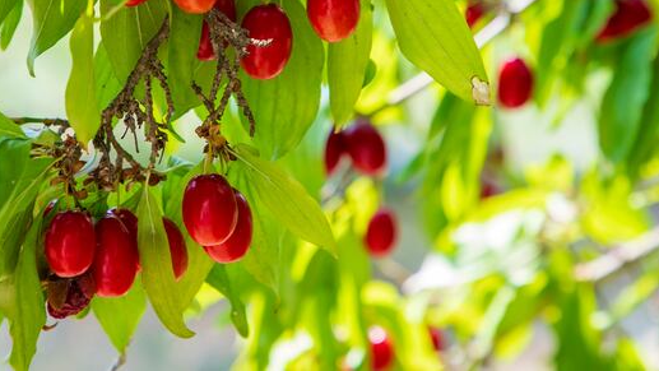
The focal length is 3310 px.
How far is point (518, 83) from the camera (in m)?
1.38
